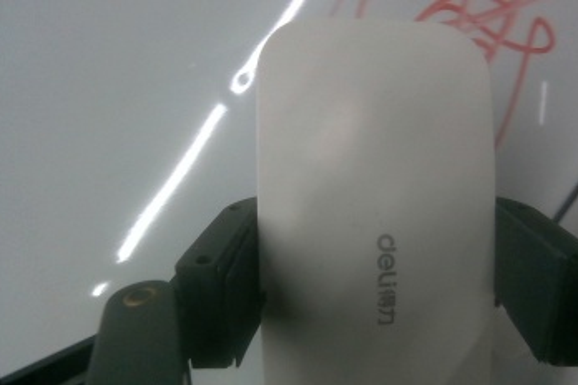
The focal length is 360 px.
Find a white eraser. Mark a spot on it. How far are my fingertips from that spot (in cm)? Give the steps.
Where the fingertips would meet: at (371, 223), depth: about 11.4 cm
White eraser: at (374, 206), depth: about 8.7 cm
Forward = object depth - fingertip depth = 8.7 - 11.4 = -2.7 cm
Right of the fingertips: about -0.1 cm
Down from the fingertips: about -0.6 cm
Distance = sqrt(forward^2 + right^2 + down^2) = sqrt((-2.7)^2 + (-0.1)^2 + (-0.6)^2) = 2.8 cm
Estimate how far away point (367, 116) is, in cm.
8.7
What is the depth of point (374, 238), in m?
0.087
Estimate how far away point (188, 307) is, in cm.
6.8
